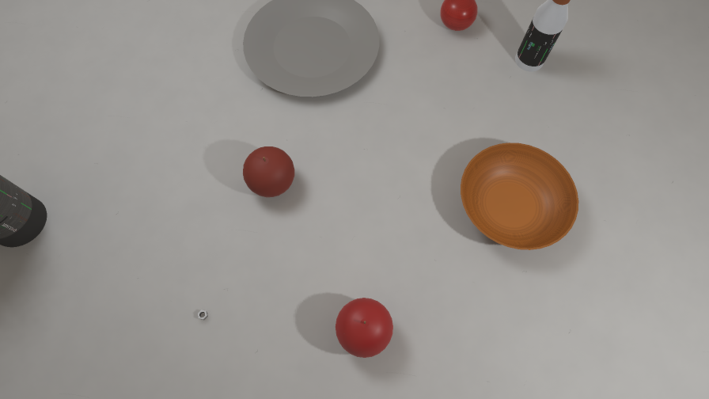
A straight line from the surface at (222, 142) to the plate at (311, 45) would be 10 inches long.
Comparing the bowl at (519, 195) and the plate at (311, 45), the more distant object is the plate.
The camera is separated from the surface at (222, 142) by 33 inches.
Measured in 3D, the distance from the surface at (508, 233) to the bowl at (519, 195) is 3 inches.
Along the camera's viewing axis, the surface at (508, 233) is 30 inches out.
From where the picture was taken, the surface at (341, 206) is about 31 inches away.
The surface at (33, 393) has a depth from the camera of 27 inches.
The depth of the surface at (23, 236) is 29 inches.
